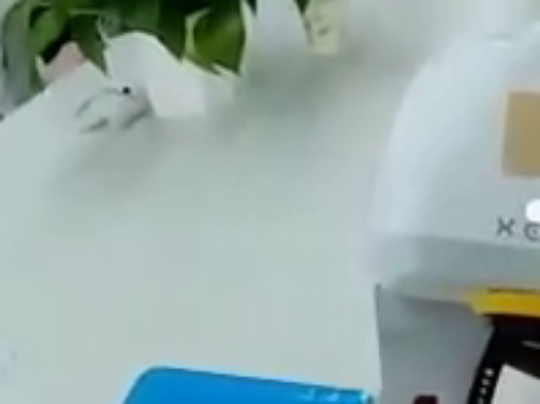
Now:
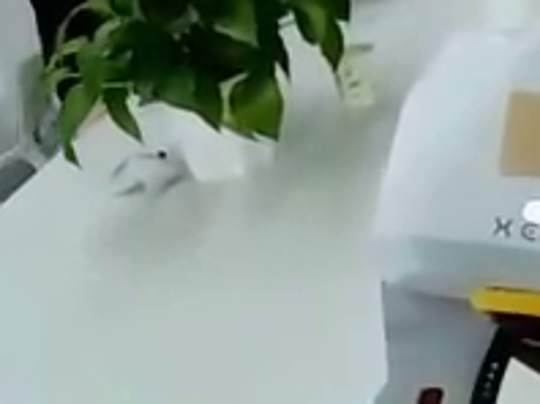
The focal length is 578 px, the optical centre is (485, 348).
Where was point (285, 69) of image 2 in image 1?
[251, 4]
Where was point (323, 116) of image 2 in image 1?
[291, 60]
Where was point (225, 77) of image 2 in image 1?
[191, 11]
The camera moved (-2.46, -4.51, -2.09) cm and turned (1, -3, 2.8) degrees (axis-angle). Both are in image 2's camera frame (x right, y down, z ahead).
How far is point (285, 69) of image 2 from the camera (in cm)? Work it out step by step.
In image 1: (251, 4)
Lens distortion: too large to triangulate
Depth by eye: about 53.4 cm
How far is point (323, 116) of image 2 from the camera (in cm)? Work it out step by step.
In image 1: (291, 60)
Lens distortion: too large to triangulate
Depth by eye: about 73.6 cm
